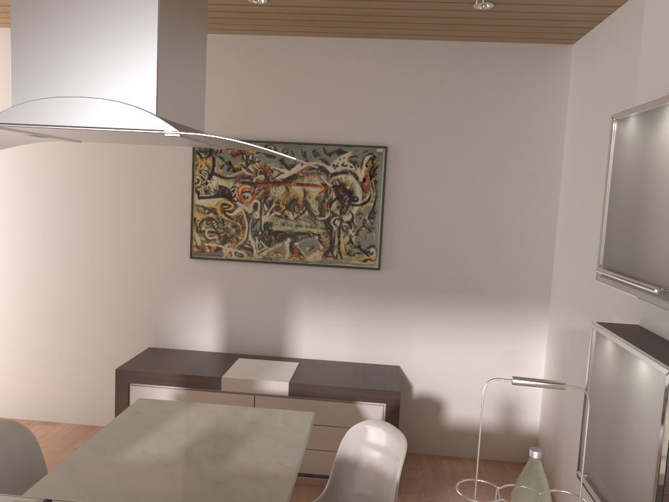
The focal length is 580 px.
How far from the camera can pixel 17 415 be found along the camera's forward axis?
13.6 ft

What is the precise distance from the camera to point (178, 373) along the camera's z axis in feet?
11.3

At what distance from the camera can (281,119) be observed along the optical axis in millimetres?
3769

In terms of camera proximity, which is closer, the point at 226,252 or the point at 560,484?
the point at 560,484

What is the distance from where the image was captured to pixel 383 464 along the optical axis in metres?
2.14

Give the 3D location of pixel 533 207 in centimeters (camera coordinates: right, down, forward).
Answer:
(127, -28, 369)

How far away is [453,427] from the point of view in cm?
387

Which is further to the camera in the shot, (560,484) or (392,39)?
(392,39)

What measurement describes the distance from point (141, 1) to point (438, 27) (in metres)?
2.75

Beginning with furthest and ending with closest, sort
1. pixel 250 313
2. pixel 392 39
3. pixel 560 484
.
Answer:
pixel 250 313, pixel 392 39, pixel 560 484

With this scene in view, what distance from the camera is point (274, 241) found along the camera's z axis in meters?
3.84

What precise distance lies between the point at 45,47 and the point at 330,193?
2.87m

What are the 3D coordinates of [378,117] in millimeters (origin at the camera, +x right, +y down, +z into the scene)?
(283, -852, 3713)

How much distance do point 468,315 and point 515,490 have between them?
266 cm

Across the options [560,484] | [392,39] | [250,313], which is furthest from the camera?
[250,313]

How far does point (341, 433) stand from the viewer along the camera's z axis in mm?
3380

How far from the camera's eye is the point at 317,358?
3903mm

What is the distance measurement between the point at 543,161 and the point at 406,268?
3.58ft

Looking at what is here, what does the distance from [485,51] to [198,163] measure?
197cm

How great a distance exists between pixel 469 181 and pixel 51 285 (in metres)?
2.92

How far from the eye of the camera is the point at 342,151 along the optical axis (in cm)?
374

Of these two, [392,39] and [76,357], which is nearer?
[392,39]

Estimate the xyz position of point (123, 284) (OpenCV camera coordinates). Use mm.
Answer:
(-1444, 226, 3970)
